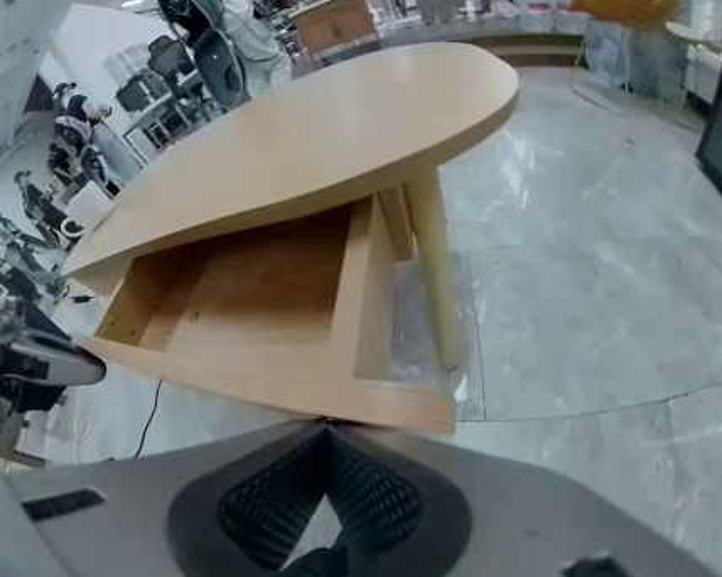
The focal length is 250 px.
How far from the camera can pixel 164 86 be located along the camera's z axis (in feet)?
6.833

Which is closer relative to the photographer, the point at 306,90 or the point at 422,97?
the point at 422,97

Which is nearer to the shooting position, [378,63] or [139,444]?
[378,63]

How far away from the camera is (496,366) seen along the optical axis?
0.480 m

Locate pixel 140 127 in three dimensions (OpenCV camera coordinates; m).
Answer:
(-2.661, -2.044, 2.072)

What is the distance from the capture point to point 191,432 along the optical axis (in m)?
0.564

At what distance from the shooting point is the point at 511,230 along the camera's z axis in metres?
0.652

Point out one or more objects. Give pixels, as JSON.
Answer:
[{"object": "floor", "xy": [626, 287]}]

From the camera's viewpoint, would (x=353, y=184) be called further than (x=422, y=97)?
No

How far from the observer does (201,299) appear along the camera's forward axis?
26.5 cm

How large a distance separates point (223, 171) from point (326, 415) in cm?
25.7

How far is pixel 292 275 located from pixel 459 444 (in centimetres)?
43.0

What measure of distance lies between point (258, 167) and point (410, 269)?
0.528 metres

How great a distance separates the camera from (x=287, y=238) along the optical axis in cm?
28.7

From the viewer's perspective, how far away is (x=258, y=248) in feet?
0.968

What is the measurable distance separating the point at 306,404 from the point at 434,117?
197 millimetres

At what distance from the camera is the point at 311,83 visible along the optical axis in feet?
1.213

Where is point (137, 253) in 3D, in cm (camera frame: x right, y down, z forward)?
(-25.0, -3.9, 21.6)
